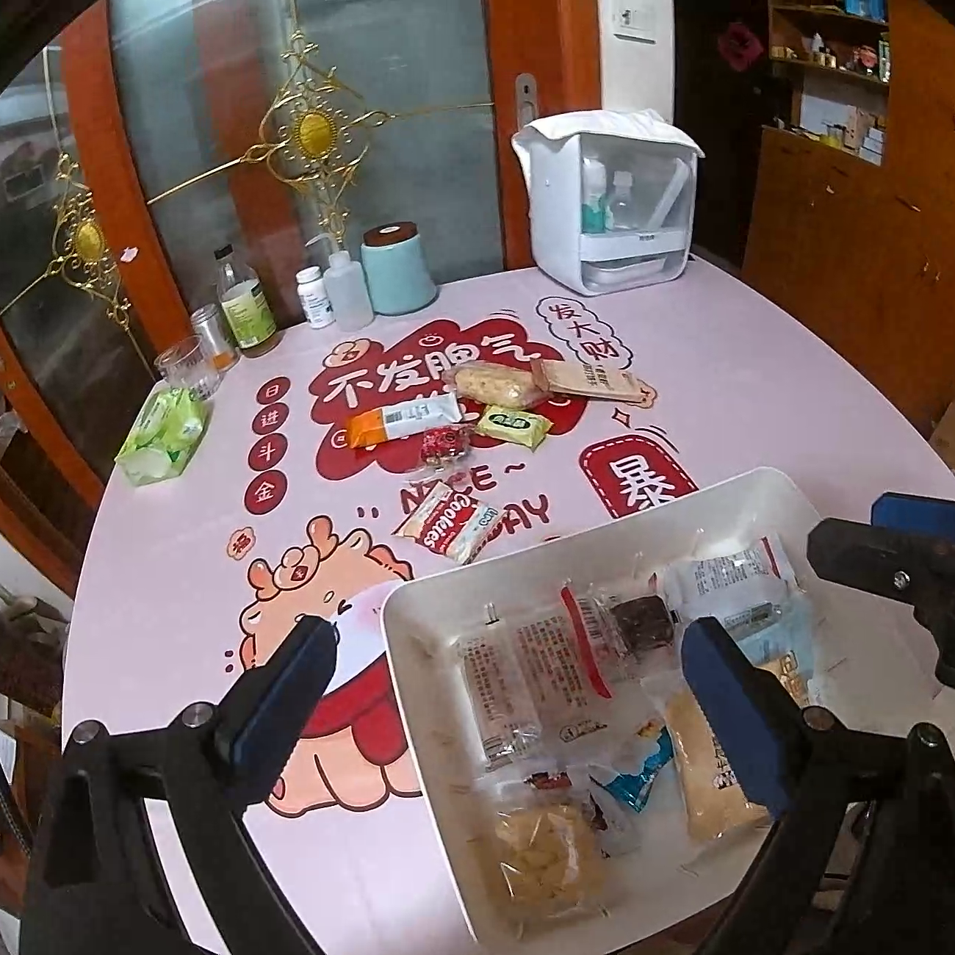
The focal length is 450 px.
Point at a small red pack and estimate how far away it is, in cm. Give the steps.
Position in the image: (455, 525)
Endpoints: (434, 552), (464, 493)
Size in pixels = sqrt((464 - 434)^2 + (552 - 493)^2) = 66 px
Physical size ≈ 5.9 cm
Distance from the camera = focal length * physical size / size in pixels = 450 * 5.9 / 66 = 40.2 cm
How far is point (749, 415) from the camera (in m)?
0.468
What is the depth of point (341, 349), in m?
0.611
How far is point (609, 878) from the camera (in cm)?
20.7
